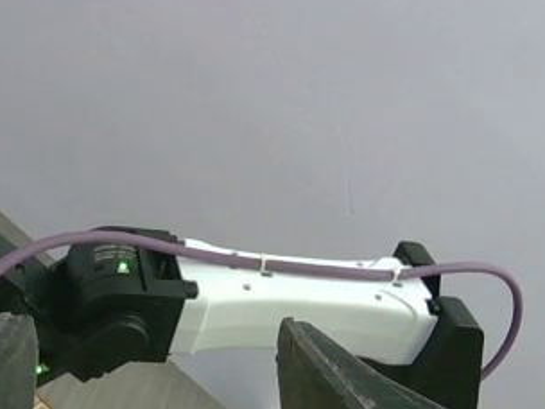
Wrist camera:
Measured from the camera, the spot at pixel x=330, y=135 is 886 millimeters away.
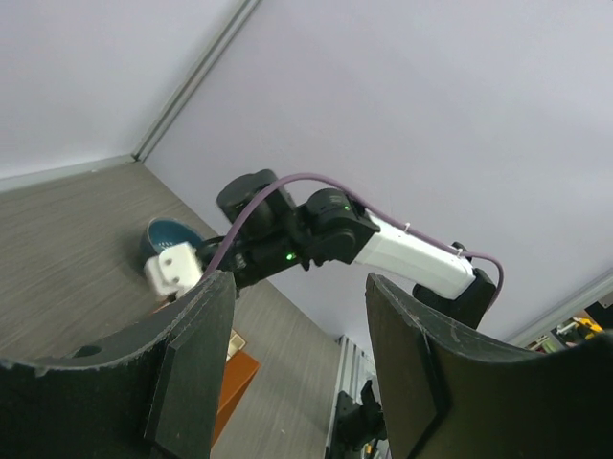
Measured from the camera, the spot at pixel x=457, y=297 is 499 millimeters away.
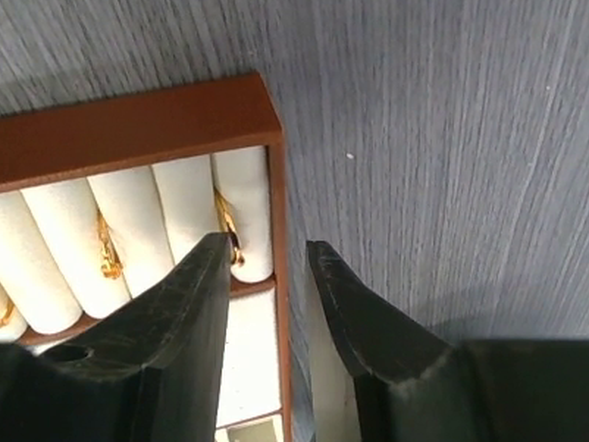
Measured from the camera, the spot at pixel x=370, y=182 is 186 millimeters away.
